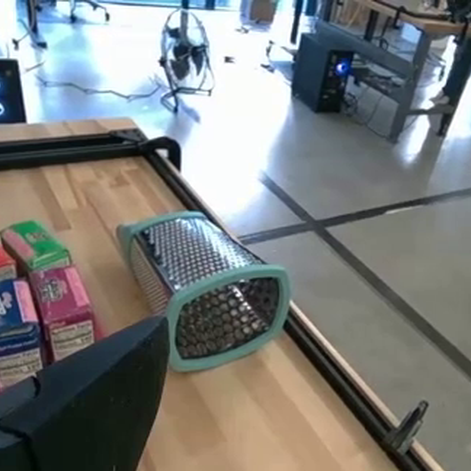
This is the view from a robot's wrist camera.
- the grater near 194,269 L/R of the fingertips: Left
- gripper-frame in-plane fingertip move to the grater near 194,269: Left by 11.8 cm; down by 13.5 cm
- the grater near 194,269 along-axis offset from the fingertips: 37.8 cm
